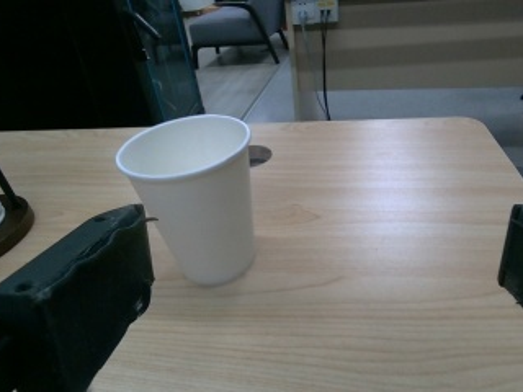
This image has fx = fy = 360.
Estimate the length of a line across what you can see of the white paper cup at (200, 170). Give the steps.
Real span ≈ 10.5 cm
Endpoints: (170, 121), (254, 258)
Apparent span = √((254 − 170)² + (258 − 121)²) = 161 px
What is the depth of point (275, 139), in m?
0.402
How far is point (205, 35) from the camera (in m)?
3.055
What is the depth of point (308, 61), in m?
1.402
